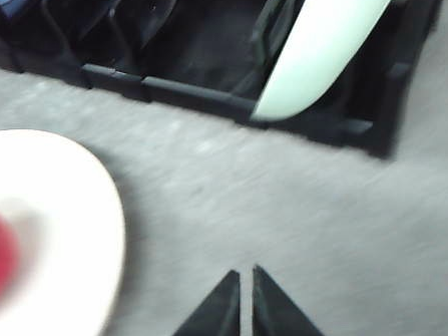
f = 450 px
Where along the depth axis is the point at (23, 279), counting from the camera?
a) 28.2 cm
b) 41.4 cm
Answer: a
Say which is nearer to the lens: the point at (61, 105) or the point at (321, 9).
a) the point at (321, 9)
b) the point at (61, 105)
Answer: a
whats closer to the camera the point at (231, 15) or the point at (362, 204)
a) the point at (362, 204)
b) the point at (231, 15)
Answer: a
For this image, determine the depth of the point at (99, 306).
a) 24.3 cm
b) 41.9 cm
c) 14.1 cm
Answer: a
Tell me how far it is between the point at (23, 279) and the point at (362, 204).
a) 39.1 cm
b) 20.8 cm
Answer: b
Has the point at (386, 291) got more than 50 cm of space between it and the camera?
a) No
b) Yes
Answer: a
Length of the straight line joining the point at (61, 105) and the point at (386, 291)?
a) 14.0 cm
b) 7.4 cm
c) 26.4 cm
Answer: c
